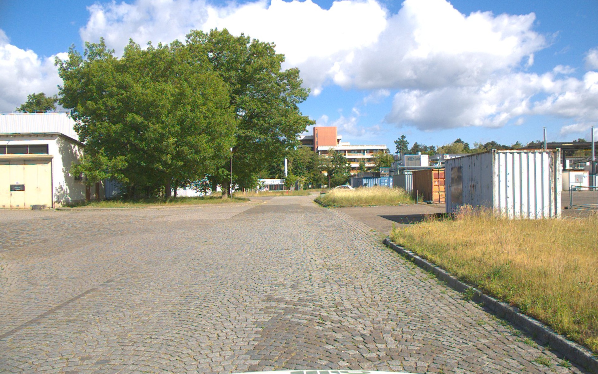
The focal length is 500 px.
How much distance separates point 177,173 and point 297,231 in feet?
89.3

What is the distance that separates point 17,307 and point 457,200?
18499mm

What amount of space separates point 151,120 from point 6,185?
40.2ft

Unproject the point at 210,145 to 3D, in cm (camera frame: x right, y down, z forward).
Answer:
(-771, -303, 4158)

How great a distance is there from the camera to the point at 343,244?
45.6 ft

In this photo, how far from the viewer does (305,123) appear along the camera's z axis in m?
52.4

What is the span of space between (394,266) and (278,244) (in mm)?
4234

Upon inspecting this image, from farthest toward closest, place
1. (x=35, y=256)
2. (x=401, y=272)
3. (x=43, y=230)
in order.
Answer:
(x=43, y=230) → (x=35, y=256) → (x=401, y=272)

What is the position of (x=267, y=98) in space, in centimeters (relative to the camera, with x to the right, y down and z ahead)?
(-373, -835, 5185)

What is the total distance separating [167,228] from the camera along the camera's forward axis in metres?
19.9

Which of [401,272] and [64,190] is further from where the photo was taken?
[64,190]

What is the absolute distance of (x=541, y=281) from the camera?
21.9ft

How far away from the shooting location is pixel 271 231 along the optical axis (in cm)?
1750

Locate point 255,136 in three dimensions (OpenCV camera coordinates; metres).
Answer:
(-5.04, -4.64, 52.07)

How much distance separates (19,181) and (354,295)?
131 feet

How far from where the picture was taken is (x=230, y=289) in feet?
24.8

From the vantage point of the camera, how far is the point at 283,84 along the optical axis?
56.6 meters

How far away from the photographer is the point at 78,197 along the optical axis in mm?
42952

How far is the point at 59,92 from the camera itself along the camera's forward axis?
1607 inches

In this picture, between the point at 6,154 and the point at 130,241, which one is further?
the point at 6,154

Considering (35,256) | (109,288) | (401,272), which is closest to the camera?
(109,288)

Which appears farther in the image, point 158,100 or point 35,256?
point 158,100

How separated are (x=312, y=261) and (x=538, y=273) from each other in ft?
15.3
